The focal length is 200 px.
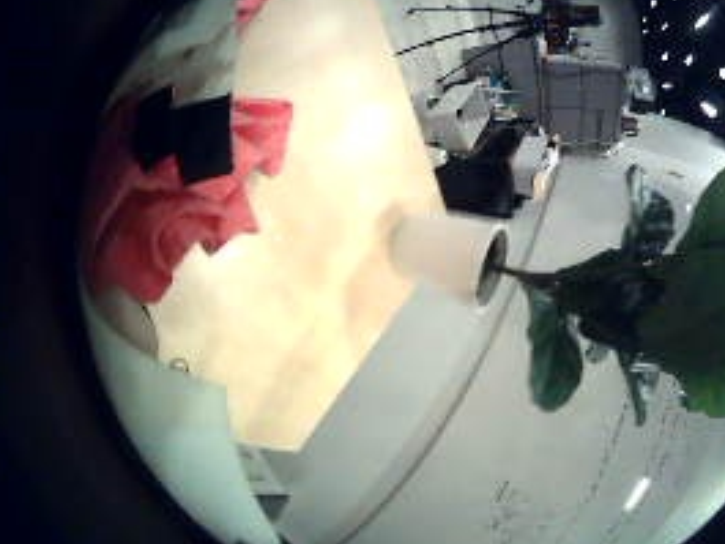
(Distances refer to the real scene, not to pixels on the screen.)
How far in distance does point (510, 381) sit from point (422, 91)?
1.772 metres

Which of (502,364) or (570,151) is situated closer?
(502,364)

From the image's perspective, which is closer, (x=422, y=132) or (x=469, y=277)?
(x=469, y=277)

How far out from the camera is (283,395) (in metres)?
0.399

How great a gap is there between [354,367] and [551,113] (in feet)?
7.076

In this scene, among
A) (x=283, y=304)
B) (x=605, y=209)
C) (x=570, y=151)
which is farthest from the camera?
(x=570, y=151)

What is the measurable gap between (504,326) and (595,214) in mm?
904

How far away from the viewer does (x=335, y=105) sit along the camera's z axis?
0.904 feet

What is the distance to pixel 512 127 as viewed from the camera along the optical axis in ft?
2.983

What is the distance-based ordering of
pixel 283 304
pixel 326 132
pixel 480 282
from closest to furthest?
pixel 326 132, pixel 283 304, pixel 480 282

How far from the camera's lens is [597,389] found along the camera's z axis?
0.355 m

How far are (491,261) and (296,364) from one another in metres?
0.452

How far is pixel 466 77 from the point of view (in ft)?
3.794

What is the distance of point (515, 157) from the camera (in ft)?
2.395

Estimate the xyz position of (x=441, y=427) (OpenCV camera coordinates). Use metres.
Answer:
(0.247, 0.625, 0.668)

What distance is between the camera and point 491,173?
958 mm

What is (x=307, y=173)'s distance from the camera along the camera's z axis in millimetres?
303

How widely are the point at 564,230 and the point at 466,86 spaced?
109.5 cm

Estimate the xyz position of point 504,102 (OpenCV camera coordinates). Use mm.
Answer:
(1008, -1378, 1013)

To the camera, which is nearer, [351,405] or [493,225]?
[493,225]

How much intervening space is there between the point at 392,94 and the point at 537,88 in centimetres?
175.2

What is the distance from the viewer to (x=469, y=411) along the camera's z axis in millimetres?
633

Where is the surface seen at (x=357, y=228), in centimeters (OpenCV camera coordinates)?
(-1.2, -8.0, 38.7)
